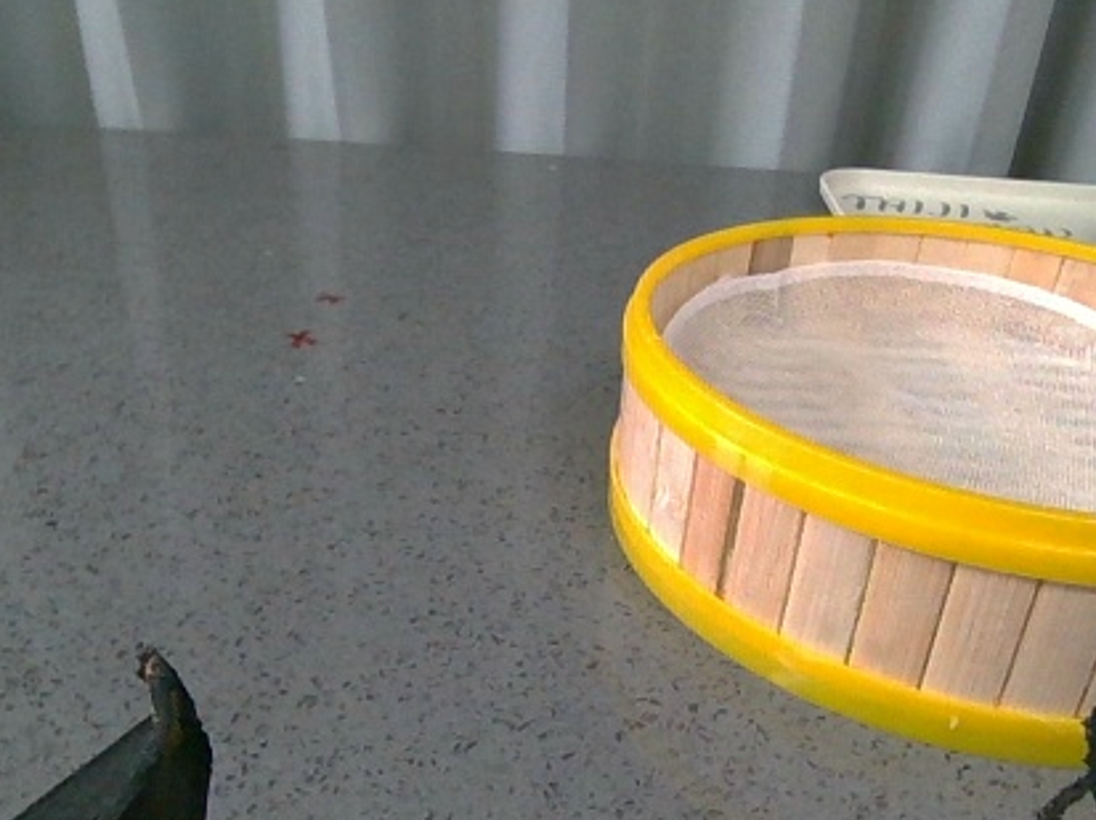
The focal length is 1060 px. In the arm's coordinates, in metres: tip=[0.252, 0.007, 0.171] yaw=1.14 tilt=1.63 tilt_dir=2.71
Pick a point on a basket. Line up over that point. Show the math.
Basket: pixel (961, 616)
Where the gripper would land: below the picture
Error right in the picture ≈ 0.085 m
Error up in the picture ≈ 0.116 m
Picture right, in the arm's axes = (cos(yaw), sin(yaw)) = (cos(1.14), sin(1.14)) = (0.418, 0.909)
Picture up, in the arm's axes = (-sin(yaw), cos(yaw)) = (-0.909, 0.418)
Move = error right × picture right + error up × picture up = 0.085 × (0.418, 0.909) + 0.116 × (-0.909, 0.418) = (-0.070, 0.126) m
New position = tip + move = (0.252, 0.007) + (-0.070, 0.126) = (0.182, 0.133) m
Distance to move = √((-0.070)² + 0.126²) = 0.144 m
Lined up before the move (within 0.02 m)? 0.144 ≥ 0.02, so no
